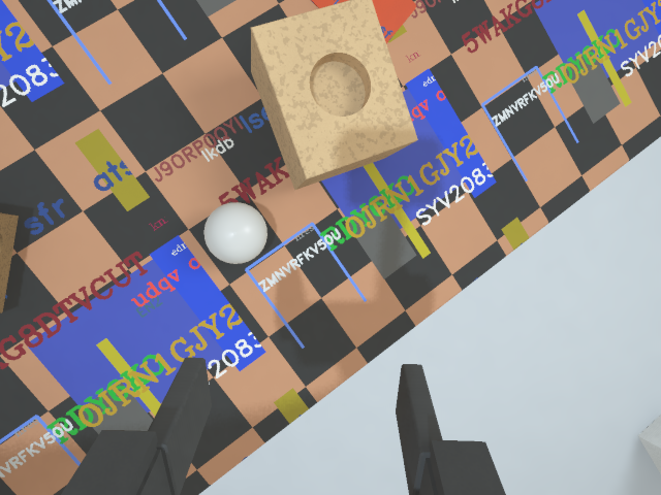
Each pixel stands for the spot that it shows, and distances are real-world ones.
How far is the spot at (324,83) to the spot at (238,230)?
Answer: 10.2 centimeters
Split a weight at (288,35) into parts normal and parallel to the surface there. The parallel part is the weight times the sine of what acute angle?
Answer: 0°
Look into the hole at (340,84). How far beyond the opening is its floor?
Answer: 1.2 centimeters
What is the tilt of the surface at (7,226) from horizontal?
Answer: 90°
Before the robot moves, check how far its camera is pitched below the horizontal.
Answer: 79°
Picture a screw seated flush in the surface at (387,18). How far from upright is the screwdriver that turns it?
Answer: 0°
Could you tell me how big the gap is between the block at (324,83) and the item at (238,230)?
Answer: 3.1 centimeters
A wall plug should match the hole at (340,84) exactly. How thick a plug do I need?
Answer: 3.6 centimeters
